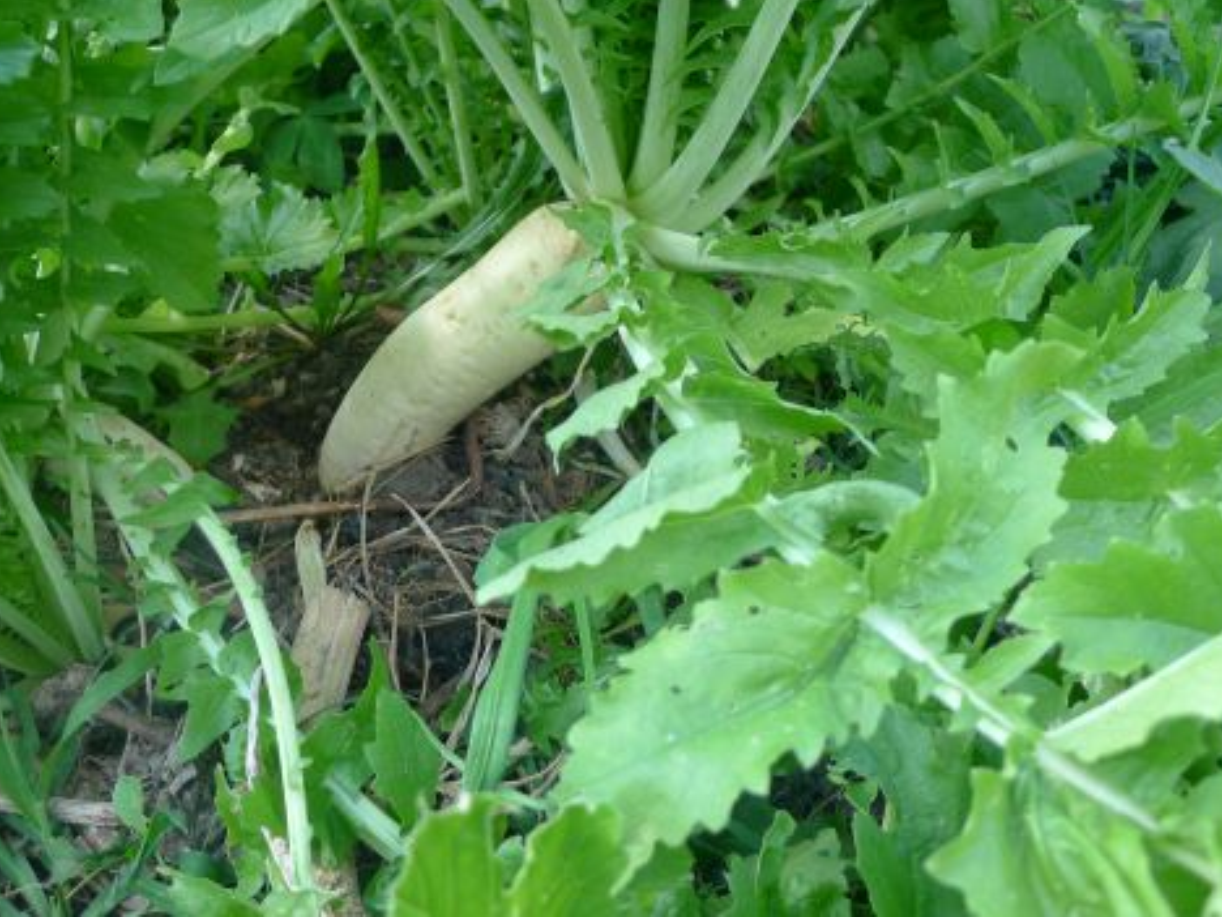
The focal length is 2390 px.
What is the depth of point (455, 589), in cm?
118.8
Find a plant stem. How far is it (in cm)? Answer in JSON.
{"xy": [502, 66], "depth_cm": 113.4}
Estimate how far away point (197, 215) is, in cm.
111.8
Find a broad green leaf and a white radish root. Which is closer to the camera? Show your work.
Broad green leaf: pixel (729, 701), depth ≈ 83.8 cm
White radish root: pixel (447, 356), depth ≈ 120.4 cm
Compare the depths: 83.8 < 120.4
Answer: broad green leaf
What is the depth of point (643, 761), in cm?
82.7
